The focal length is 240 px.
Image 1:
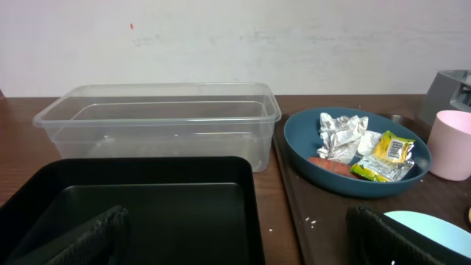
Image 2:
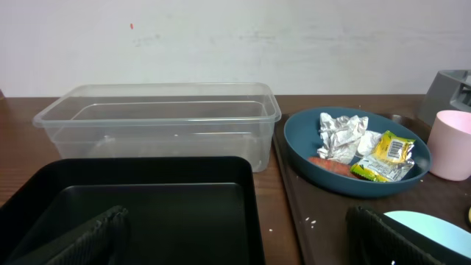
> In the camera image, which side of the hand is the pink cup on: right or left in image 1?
right
